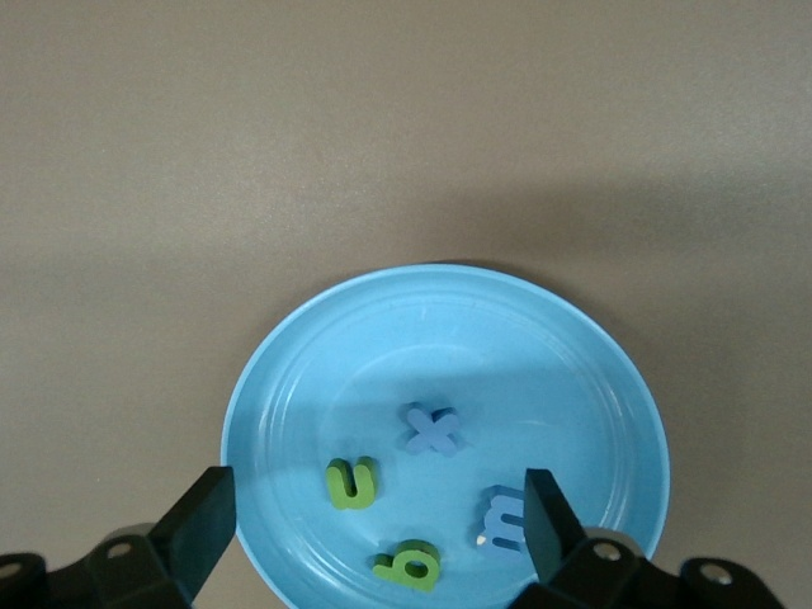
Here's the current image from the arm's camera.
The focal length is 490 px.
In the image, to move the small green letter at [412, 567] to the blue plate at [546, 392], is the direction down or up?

Up.

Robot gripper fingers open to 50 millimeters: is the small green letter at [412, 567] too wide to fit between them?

No.

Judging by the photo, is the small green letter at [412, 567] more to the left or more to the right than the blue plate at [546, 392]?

Left.

